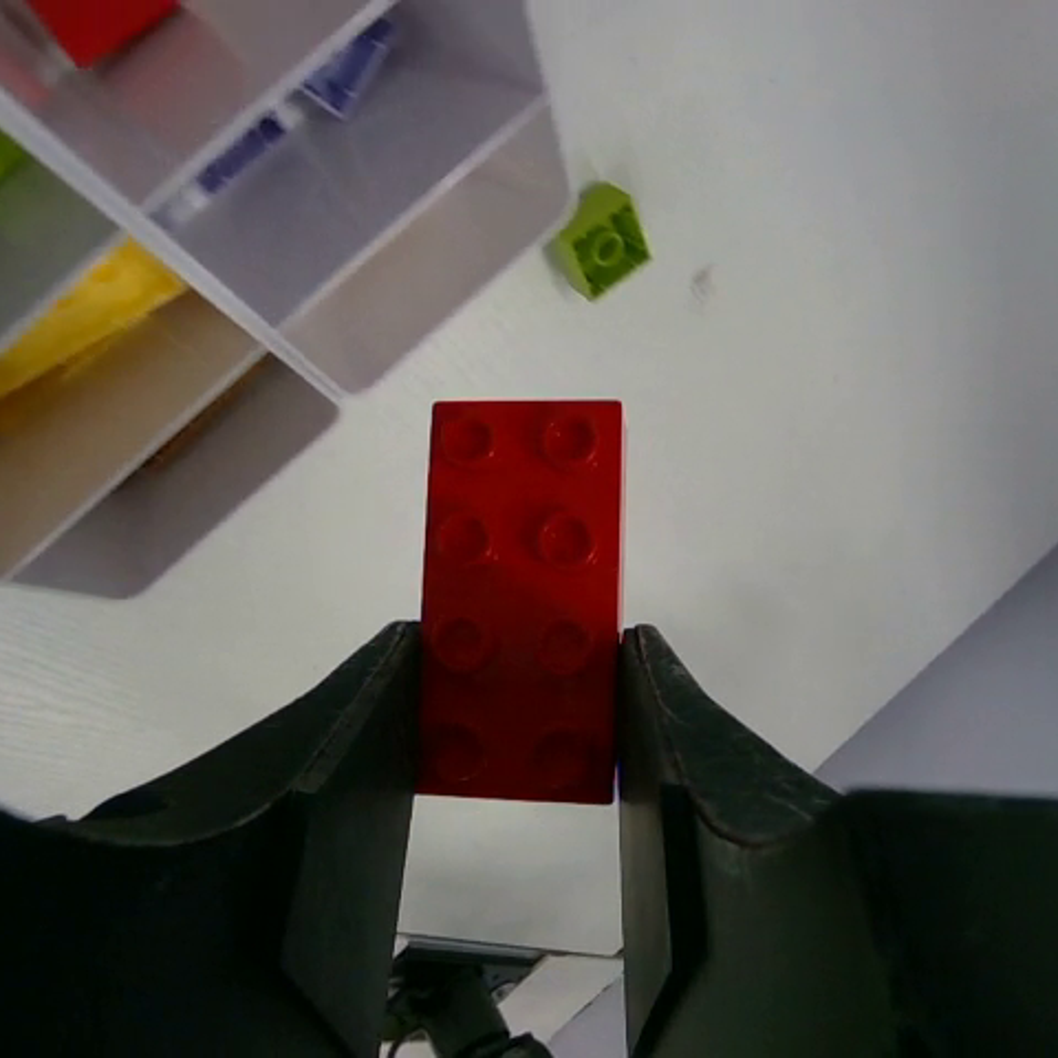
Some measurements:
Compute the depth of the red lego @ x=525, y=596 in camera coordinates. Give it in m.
I'd estimate 0.137m.
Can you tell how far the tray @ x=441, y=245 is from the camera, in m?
I'd say 0.282m.
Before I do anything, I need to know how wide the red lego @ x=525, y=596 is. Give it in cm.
3.1cm or so.
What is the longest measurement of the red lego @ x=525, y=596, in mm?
It comes to about 63mm.
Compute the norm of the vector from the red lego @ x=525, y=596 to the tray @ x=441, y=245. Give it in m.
roughly 0.182m
